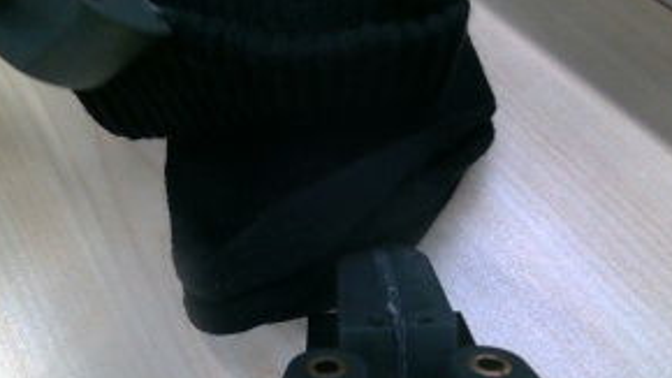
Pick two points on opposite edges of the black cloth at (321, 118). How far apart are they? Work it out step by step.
Physical span ~ 6.5 cm
Edge pixels: (167, 160), (483, 76)
Apparent span = sqrt((483 - 167)**2 + (160 - 76)**2) = 327 px
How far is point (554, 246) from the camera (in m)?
0.114
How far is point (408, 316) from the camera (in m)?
0.063
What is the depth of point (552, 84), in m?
0.125
